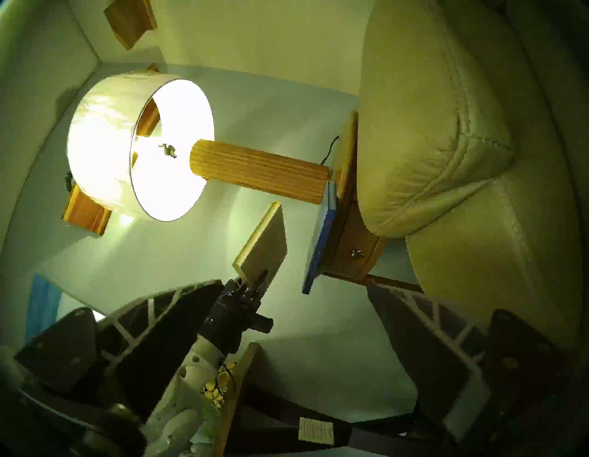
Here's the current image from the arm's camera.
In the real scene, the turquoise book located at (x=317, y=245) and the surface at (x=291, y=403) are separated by 65 cm, point to point.
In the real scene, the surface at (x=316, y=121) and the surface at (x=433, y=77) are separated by 117 cm, point to point.
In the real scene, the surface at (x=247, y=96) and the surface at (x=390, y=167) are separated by 130 cm, point to point.
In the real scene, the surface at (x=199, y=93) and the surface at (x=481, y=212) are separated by 84 cm, point to point.
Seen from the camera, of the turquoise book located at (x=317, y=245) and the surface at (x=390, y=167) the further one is the turquoise book located at (x=317, y=245).
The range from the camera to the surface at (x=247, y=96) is 123 cm.
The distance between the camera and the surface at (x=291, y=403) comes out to 69 cm.
